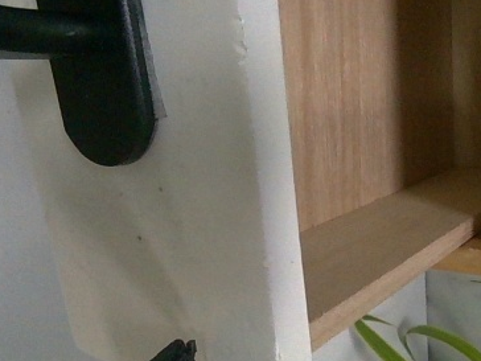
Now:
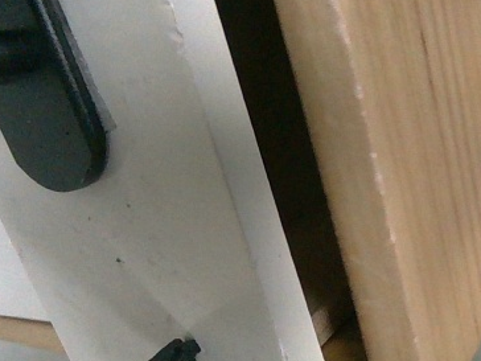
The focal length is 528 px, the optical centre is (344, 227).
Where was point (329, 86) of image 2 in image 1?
out of view
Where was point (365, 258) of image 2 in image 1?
out of view
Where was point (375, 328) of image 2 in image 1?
out of view
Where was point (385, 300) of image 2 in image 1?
out of view
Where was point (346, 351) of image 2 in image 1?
out of view
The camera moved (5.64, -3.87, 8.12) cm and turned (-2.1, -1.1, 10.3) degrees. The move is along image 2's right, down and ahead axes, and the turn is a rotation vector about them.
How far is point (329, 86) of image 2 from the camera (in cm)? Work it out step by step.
Match in image 1: out of view, so can't triangulate
Depth by eye ≈ 8.3 cm
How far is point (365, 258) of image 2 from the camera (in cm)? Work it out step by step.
Match in image 1: out of view, so can't triangulate
Depth by eye ≈ 9.3 cm
